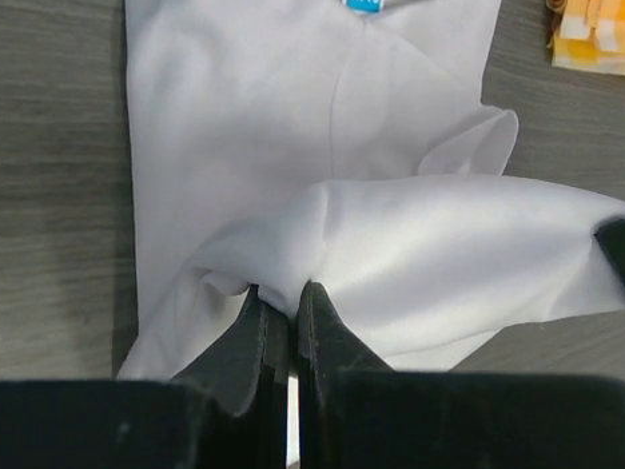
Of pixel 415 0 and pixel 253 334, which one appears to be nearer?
pixel 253 334

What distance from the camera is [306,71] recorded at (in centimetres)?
21.2

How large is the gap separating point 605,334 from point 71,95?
50.5 centimetres

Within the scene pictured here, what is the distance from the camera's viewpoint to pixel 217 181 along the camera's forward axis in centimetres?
20.0

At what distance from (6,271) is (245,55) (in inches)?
4.42

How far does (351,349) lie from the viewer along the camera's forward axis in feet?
0.30

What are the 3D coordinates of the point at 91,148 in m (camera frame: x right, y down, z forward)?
(-0.077, -0.030, 0.181)

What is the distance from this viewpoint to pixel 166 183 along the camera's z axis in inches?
7.48

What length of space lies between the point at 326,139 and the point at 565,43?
0.20 metres

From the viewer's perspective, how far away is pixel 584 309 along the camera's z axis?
20.9 cm

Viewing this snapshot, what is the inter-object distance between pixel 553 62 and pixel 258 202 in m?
0.24

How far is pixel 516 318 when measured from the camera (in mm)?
194

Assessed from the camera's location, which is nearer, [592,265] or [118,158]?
[118,158]

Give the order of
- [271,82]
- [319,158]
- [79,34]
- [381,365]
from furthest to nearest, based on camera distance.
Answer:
[319,158] → [271,82] → [79,34] → [381,365]

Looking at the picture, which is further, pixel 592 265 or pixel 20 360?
pixel 592 265

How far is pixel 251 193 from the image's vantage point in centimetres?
21.0

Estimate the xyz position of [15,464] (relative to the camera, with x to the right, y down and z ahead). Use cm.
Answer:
(-1.7, 1.3, 3.0)

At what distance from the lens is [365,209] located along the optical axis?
6.22 inches

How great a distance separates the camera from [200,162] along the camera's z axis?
195 mm

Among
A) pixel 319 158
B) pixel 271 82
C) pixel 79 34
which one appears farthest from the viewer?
pixel 319 158

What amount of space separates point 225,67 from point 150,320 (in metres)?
0.10

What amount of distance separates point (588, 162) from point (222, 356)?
0.40 metres

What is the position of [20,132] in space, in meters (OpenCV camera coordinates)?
(-0.094, -0.033, 0.166)
